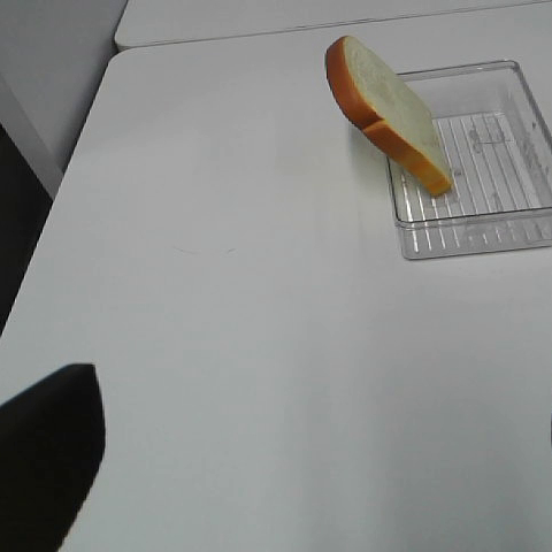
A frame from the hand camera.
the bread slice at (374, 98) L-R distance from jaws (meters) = right: 0.04
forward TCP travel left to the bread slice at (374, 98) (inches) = 14
